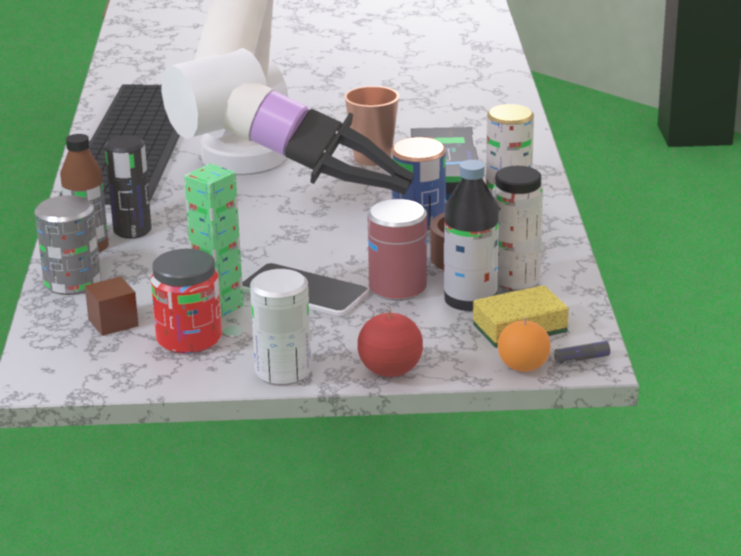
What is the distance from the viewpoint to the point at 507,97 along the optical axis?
2723 mm

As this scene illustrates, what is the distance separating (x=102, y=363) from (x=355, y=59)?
1.05 metres

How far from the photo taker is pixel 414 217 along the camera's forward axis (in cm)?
208.6

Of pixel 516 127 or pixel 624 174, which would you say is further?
pixel 624 174

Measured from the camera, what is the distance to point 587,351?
6.490ft

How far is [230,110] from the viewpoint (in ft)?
7.09

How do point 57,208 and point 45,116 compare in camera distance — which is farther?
point 45,116

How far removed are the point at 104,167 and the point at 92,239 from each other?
0.35m

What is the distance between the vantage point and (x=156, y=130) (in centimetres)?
258.7

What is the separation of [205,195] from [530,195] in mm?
401

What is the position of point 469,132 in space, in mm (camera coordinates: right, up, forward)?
(148, 217, 2504)

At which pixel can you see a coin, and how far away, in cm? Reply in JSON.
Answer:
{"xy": [233, 331], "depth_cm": 205.8}

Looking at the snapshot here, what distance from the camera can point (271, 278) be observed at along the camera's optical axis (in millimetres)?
1923

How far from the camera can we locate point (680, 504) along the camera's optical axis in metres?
3.13

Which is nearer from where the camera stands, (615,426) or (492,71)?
(492,71)

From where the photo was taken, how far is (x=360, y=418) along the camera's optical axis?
11.182 ft

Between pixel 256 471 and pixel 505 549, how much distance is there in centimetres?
52.9

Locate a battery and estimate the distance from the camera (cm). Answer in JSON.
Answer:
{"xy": [582, 352], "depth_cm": 197.7}

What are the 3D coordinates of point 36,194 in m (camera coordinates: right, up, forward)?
(-0.872, 0.219, 4.389)
